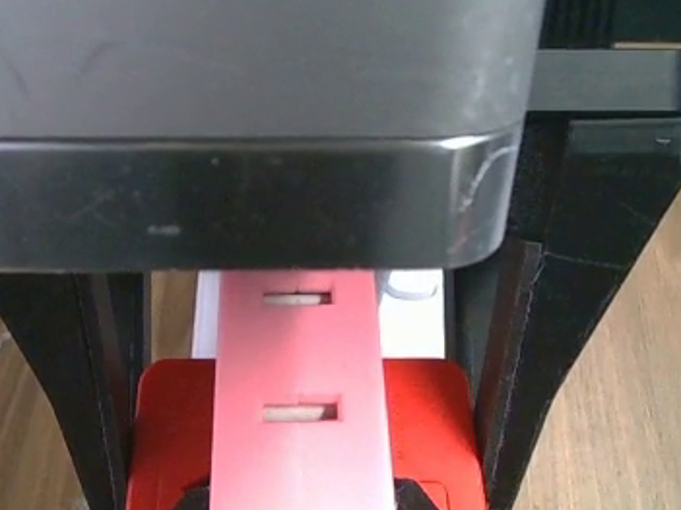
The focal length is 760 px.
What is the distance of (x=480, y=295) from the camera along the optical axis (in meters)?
0.14

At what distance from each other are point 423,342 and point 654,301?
8.1cm

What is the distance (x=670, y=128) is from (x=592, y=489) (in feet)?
0.48

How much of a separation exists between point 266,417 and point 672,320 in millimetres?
206

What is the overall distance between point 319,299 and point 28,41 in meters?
0.06

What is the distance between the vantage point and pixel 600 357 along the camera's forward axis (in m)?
0.24

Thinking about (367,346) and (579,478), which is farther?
(579,478)

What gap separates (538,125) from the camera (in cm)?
10.9

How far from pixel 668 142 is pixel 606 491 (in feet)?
0.48

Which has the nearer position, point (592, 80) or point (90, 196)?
point (90, 196)

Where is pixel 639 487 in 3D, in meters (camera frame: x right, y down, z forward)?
(0.086, 0.067, 0.223)

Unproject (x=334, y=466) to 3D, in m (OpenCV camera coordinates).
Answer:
(-0.001, 0.022, 0.079)

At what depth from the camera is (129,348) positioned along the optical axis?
129mm

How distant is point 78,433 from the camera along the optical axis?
0.12m

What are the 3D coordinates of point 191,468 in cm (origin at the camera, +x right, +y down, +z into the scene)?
(-2.5, 3.5, 12.4)

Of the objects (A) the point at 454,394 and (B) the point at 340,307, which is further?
(A) the point at 454,394

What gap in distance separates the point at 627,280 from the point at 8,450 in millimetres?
203

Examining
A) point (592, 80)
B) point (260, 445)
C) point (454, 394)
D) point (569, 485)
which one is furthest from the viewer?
point (569, 485)

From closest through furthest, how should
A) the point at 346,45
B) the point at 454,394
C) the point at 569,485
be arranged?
the point at 346,45 < the point at 454,394 < the point at 569,485

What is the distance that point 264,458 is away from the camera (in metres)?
0.08

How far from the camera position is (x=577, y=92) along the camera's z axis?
10.5cm

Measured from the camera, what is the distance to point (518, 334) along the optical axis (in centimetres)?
11.8

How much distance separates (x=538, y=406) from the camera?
124 millimetres
